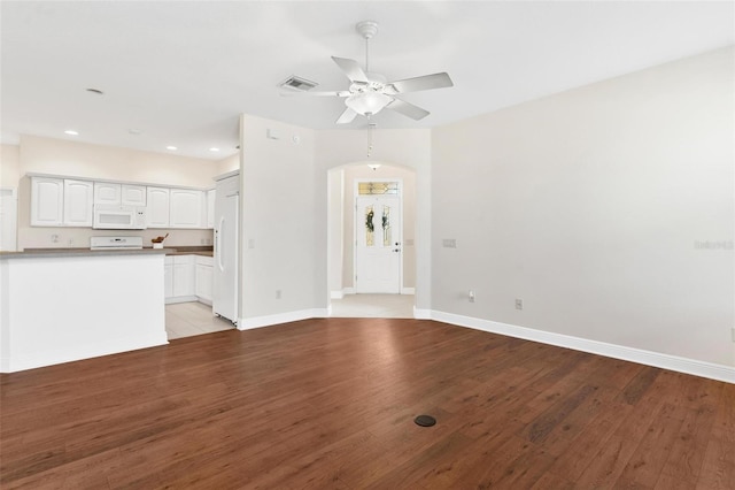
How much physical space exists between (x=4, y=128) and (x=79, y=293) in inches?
155

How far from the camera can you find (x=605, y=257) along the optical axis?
3809 mm

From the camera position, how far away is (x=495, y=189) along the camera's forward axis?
477cm

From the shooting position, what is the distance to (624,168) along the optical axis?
3684 mm

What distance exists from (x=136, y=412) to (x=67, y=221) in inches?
203

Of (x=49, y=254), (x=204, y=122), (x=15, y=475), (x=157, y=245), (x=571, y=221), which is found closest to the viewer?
(x=15, y=475)

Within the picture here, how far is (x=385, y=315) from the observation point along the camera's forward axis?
5691 millimetres

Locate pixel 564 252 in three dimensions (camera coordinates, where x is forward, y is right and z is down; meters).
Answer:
(4.13, 2.32, 0.09)

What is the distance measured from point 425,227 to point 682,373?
3.37m

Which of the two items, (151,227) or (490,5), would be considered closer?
(490,5)

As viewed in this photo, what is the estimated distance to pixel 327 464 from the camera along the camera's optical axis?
194 cm

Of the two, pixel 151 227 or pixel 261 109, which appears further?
pixel 151 227

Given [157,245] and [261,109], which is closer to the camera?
[261,109]

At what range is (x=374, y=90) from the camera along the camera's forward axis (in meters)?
2.86

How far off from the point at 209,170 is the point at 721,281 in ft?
27.3

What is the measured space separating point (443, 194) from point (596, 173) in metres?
2.01

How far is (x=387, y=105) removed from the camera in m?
3.15

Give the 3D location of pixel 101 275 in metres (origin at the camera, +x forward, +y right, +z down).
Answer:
(3.77, -2.86, 0.33)

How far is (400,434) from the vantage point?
224 centimetres

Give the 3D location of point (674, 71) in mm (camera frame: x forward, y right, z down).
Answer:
(3389, 2975, -1674)

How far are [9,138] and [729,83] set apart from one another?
973 cm

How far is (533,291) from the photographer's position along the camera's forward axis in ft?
14.4

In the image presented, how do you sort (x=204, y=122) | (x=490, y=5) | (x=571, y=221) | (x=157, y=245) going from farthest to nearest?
(x=157, y=245)
(x=204, y=122)
(x=571, y=221)
(x=490, y=5)
